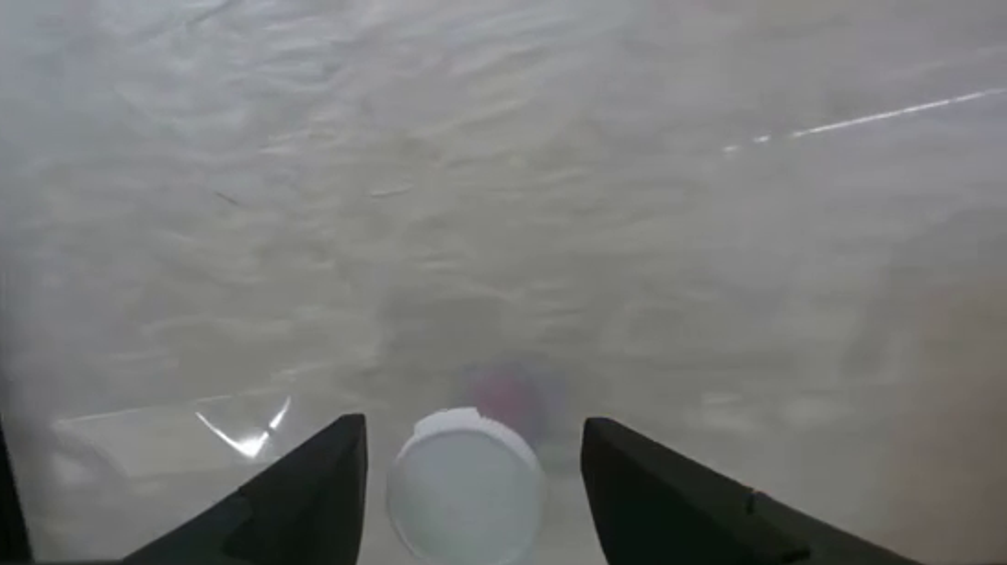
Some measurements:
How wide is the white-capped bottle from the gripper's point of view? 2.9 cm
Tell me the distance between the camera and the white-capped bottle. 10.7 cm
